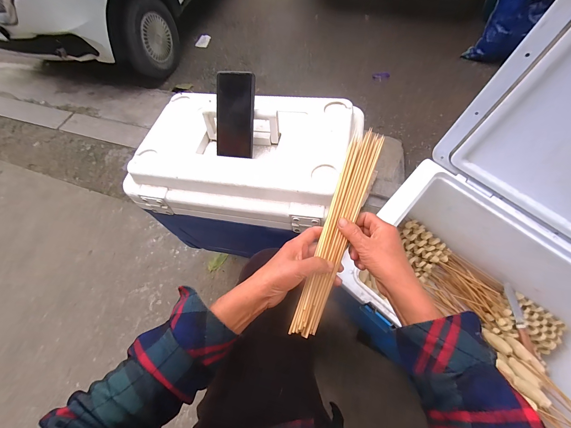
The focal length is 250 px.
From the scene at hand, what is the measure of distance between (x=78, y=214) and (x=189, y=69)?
3.694 feet

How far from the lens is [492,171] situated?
54.0cm

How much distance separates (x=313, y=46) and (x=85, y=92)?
138.9cm

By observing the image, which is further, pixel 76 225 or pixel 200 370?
pixel 76 225

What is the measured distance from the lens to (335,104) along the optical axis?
545 mm

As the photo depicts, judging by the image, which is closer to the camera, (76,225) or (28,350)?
(28,350)

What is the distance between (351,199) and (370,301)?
220mm

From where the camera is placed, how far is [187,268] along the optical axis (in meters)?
0.967

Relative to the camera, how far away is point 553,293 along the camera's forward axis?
598 mm

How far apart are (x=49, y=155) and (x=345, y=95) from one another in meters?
1.570

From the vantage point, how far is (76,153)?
4.102 feet

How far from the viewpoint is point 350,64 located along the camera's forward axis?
1557 millimetres

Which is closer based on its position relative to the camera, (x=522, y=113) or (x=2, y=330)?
(x=522, y=113)

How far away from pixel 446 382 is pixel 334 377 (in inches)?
23.52

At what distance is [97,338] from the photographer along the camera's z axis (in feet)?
2.800

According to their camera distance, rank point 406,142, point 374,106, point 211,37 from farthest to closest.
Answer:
point 211,37 → point 374,106 → point 406,142

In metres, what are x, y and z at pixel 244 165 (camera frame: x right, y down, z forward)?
(-0.081, -0.095, 0.501)

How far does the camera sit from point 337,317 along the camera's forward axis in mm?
796

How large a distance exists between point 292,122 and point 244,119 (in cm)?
10.2

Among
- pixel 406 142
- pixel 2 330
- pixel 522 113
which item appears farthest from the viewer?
pixel 406 142

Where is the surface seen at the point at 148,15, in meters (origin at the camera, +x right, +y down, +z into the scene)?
(-0.738, -1.068, 1.369)

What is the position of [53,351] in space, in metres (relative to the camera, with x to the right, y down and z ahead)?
(-0.759, 0.448, 0.832)

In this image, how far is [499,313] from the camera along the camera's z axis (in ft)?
2.098
